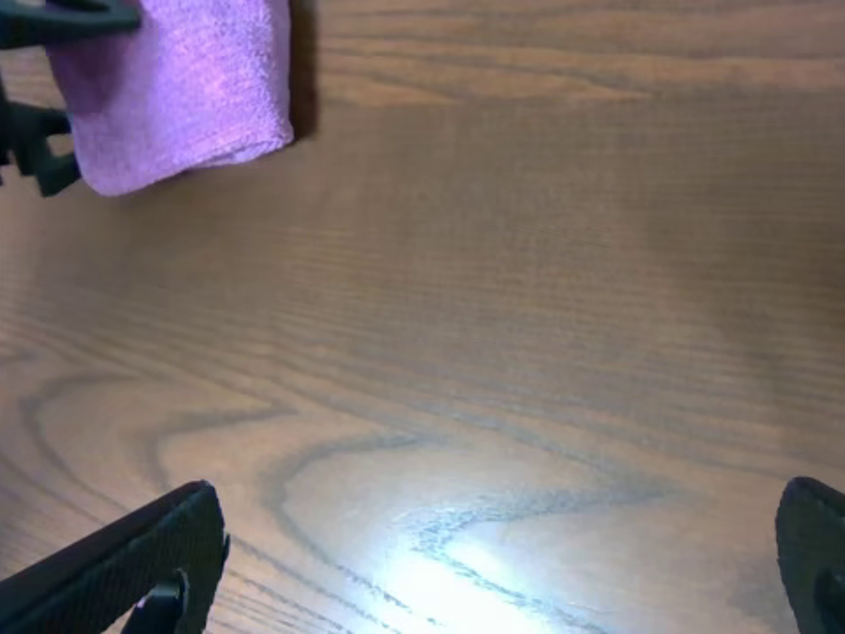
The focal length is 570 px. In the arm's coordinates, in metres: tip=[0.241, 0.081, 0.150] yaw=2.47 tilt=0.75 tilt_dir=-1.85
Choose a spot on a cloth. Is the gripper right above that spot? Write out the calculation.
Cloth: at (173, 87)
Going straight down, the gripper lands at: (620, 486)
Error right in the picture ≈ -0.239 m
Error up in the picture ≈ 0.220 m
Picture right, in the arm's axes = (cos(yaw), sin(yaw)) = (cos(2.47), sin(2.47)) = (-0.783, 0.622)
Picture up, in the arm's axes = (-sin(yaw), cos(yaw)) = (-0.622, -0.783)
Move = error right * picture right + error up * picture up = -0.239 * (-0.783, 0.622) + 0.220 * (-0.622, -0.783) = (0.050, -0.321) m
New position = tip + move = (0.241, 0.081) + (0.050, -0.321) = (0.291, -0.240) m
Length of the move = sqrt(0.050^2 + (-0.321)^2) = 0.325 m
Lined up (within 0.02 m)? 0.325 >= 0.02, so no
